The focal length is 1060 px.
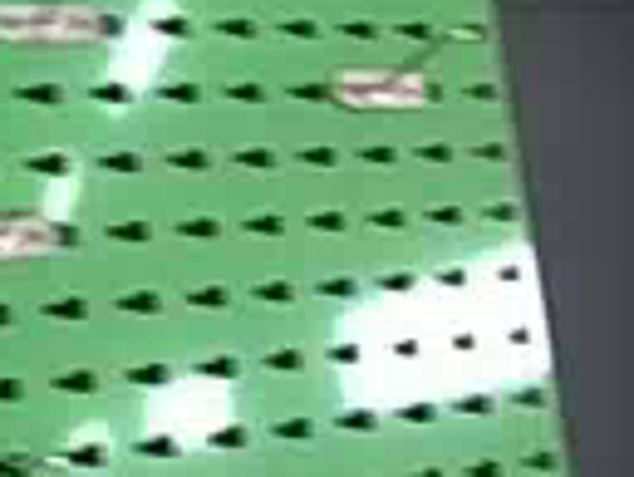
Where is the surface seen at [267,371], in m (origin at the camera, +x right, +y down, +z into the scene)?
(-0.035, 0.095, 0.748)

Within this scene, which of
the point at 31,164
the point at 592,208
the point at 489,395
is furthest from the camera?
the point at 592,208

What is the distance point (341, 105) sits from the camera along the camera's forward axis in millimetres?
825

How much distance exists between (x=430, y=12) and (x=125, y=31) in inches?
9.87

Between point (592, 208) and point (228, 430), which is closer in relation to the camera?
point (228, 430)

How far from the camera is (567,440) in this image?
0.903 meters

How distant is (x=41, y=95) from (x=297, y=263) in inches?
8.41

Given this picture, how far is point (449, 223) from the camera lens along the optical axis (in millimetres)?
848

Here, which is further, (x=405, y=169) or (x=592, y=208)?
(x=592, y=208)

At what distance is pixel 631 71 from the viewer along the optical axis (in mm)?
1020

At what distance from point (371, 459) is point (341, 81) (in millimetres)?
288

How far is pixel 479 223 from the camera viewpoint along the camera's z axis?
84.5cm

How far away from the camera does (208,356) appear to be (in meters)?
0.734

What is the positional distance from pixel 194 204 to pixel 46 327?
13.8 cm

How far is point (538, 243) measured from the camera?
3.072 feet

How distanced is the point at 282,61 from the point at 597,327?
0.365 meters

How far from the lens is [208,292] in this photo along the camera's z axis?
2.471 ft

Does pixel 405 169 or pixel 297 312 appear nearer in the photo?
pixel 297 312

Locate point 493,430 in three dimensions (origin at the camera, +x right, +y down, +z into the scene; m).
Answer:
(0.136, 0.148, 0.807)

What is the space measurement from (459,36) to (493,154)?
0.315 feet

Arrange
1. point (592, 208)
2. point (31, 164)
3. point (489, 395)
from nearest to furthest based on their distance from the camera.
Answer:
point (31, 164) → point (489, 395) → point (592, 208)

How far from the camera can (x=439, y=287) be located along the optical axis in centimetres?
81.8

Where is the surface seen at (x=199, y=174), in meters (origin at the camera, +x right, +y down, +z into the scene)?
(-0.084, -0.043, 0.766)
